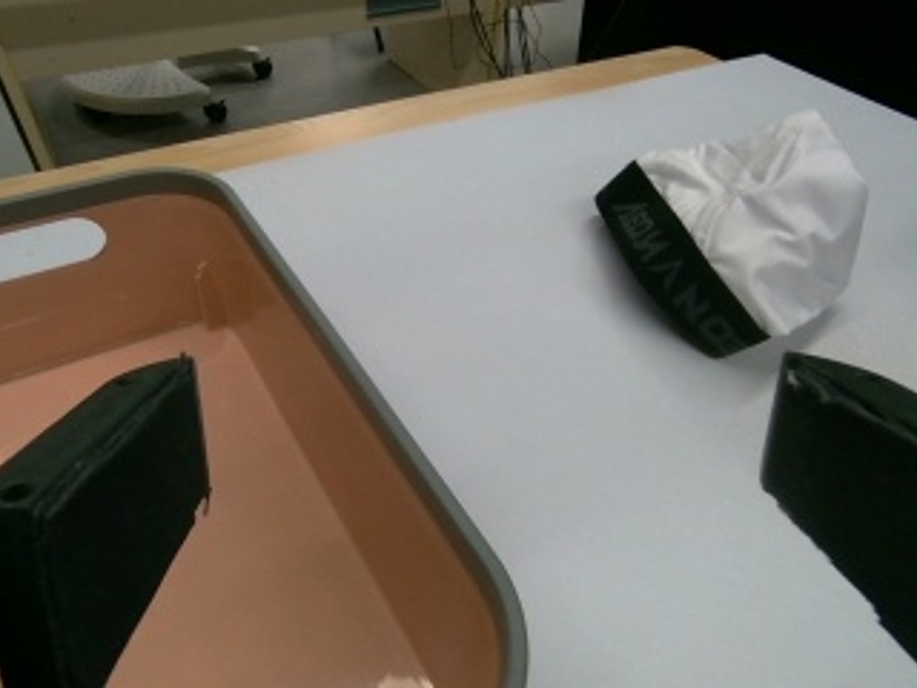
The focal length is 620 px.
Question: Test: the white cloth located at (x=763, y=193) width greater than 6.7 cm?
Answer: Yes

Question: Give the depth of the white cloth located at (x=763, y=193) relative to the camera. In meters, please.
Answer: 0.312

